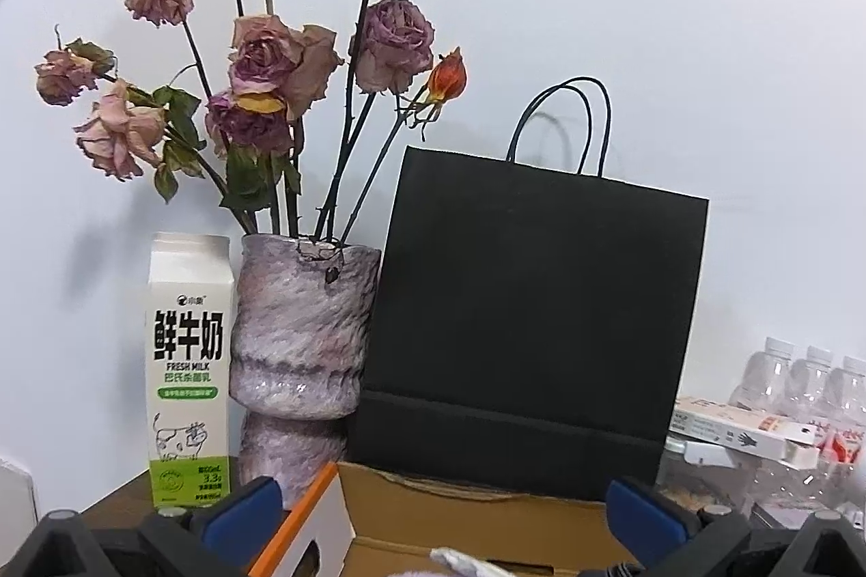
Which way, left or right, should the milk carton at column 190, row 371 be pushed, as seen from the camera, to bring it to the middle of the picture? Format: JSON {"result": "right"}
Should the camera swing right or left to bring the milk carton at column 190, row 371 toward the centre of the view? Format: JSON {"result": "left"}
